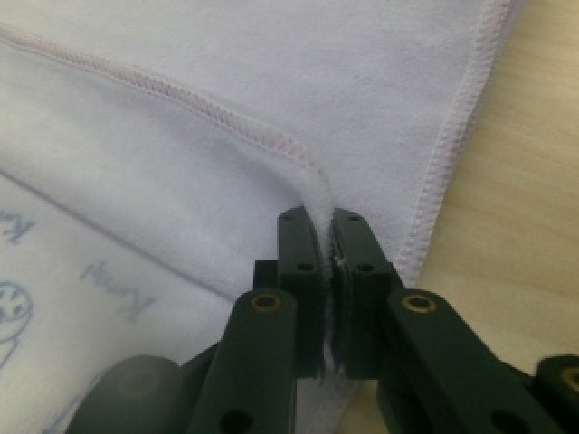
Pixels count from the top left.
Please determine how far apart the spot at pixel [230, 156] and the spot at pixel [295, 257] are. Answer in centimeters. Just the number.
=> 5.4
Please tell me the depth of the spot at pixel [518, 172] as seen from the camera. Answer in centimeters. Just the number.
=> 12.3
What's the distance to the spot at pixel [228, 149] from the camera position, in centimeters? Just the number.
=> 12.3
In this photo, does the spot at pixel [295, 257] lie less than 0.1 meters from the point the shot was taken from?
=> yep
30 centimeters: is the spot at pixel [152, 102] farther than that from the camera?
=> nope
